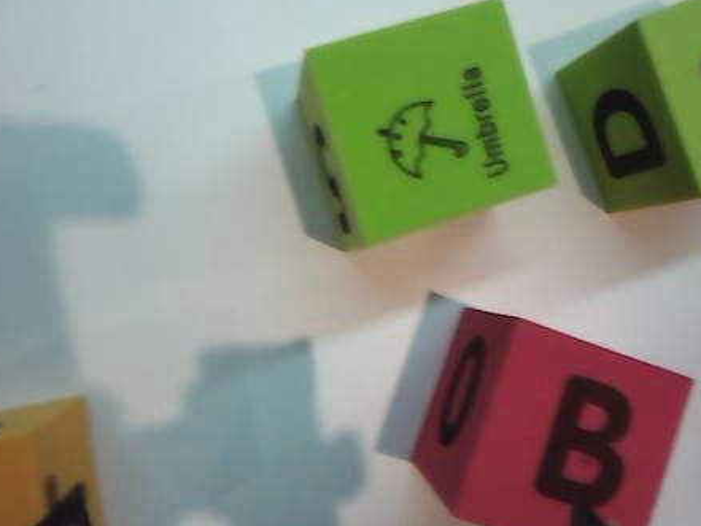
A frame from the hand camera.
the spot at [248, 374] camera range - 21.8 cm
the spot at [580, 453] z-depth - 17.9 cm
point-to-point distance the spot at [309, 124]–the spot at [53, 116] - 7.3 cm
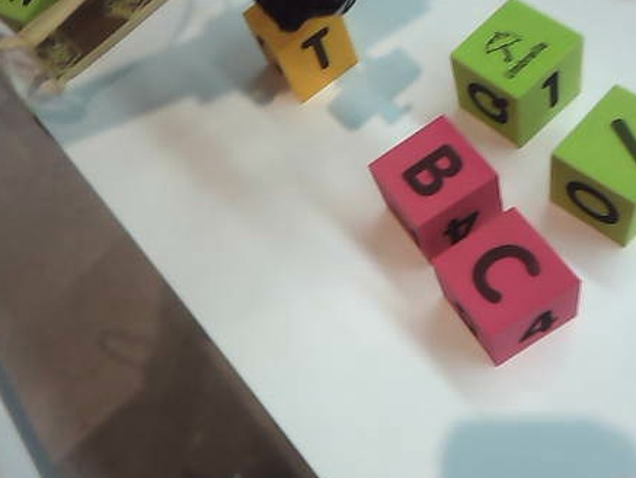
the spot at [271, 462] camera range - 115.2 cm
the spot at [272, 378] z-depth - 38.8 cm
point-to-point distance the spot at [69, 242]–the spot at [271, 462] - 73.0 cm
